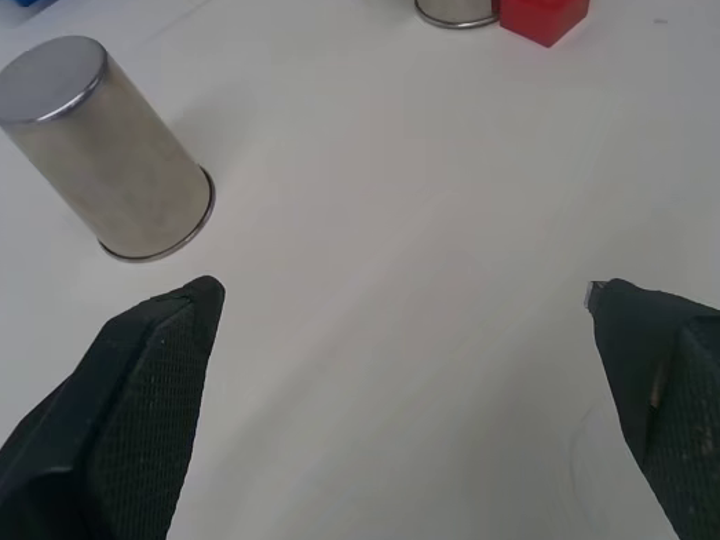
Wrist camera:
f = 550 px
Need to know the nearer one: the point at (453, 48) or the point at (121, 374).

Comparing the point at (453, 48) with the point at (121, 374), the nearer to the camera is the point at (121, 374).

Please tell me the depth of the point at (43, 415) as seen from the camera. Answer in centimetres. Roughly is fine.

The camera sees the point at (43, 415) at a depth of 6 cm.

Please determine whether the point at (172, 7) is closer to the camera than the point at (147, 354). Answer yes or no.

No.

